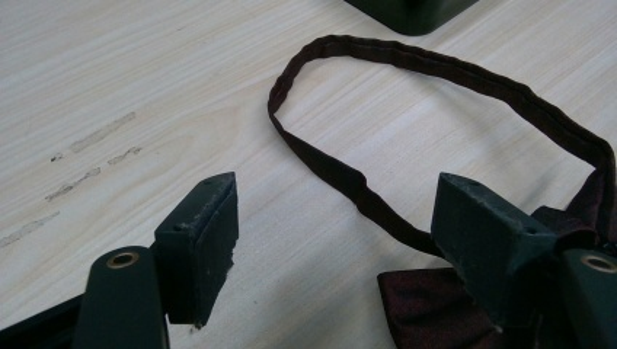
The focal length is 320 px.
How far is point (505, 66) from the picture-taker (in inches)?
7.33

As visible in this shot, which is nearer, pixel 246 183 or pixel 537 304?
pixel 537 304

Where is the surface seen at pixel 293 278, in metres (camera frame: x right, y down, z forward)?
(-0.007, 0.044, 0.134)

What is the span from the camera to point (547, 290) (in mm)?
67

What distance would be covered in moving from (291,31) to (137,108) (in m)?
0.111

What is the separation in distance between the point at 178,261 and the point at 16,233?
142mm

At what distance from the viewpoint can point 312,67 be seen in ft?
0.641

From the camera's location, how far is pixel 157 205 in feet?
0.509

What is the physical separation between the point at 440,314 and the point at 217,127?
0.463 ft

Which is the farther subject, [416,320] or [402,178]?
[402,178]

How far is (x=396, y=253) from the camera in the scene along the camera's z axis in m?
0.136

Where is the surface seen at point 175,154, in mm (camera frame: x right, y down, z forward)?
(-72, -11, 170)

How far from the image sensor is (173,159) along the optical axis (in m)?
0.168

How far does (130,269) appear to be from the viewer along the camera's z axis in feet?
0.206

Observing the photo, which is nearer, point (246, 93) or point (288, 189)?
point (288, 189)

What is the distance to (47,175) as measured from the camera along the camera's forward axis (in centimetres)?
16.8

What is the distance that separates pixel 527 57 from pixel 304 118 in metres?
0.140

